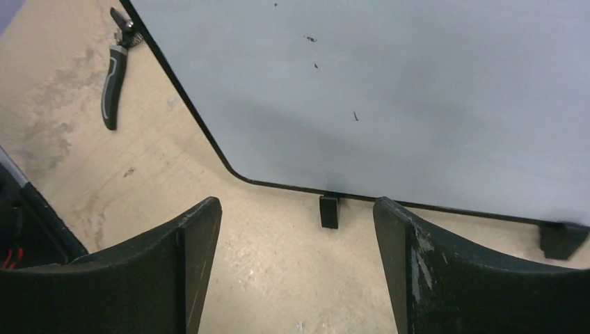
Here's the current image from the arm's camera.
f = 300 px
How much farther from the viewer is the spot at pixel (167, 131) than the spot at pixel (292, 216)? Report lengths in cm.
5.6 cm.
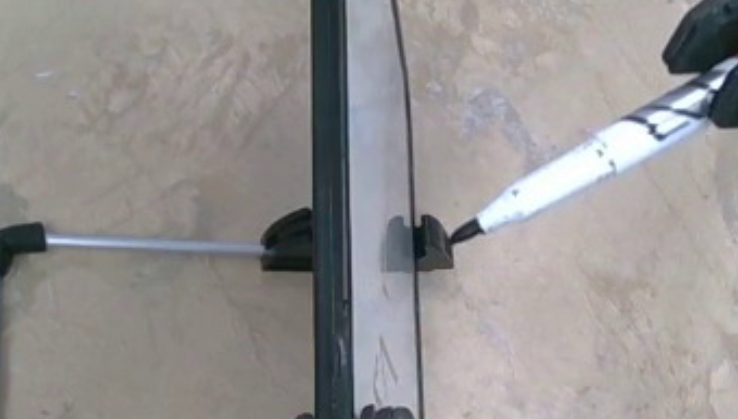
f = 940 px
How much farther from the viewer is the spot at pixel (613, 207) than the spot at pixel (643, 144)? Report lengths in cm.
24.0 cm.
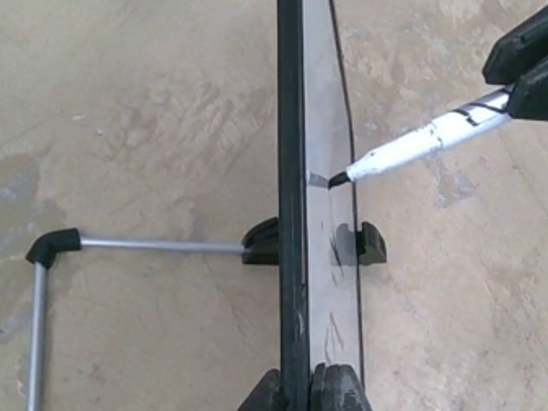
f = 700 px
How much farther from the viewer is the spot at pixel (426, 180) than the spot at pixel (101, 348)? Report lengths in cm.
7.8 cm.
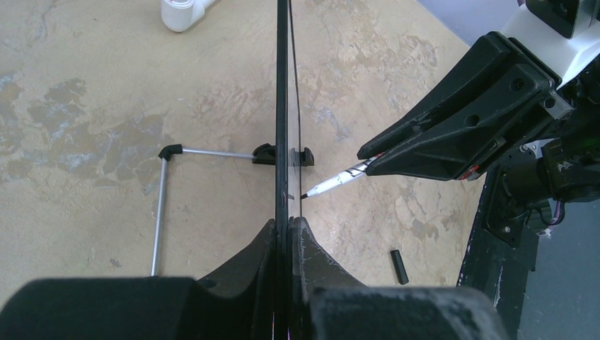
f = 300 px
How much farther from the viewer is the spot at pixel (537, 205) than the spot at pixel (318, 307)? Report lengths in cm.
45.0 cm.
